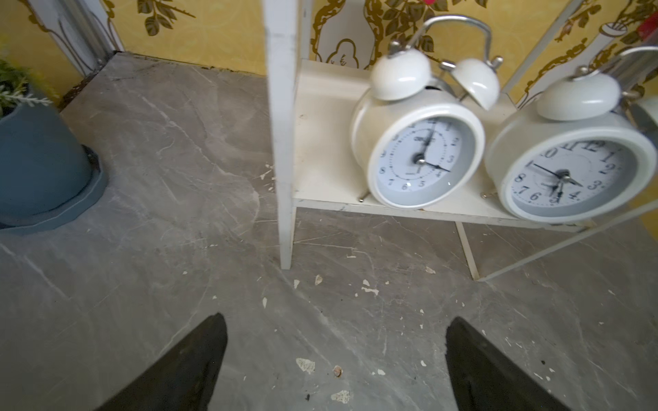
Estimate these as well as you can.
Distance and direction, both horizontal and vertical, from the gripper's aim to the white twin-bell alarm clock at pixel (416, 134)? (in millimetres) Return JSON. Count right and up as positive.
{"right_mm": 53, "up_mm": 57}

How far is the potted plant at pixel (58, 194) laterally from where the fingertips are? (in millimetres) Return JSON. Count right as positive.
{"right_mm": -344}

Approach-axis distance from fingertips to the potted plant at pixel (58, 194), please. (in millimetres) Return JSON.
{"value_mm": 198}

Going 160 mm along the direction the fingers point: short of the white twin-bell alarm clock at pixel (416, 134) still? Return JSON.
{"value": false}

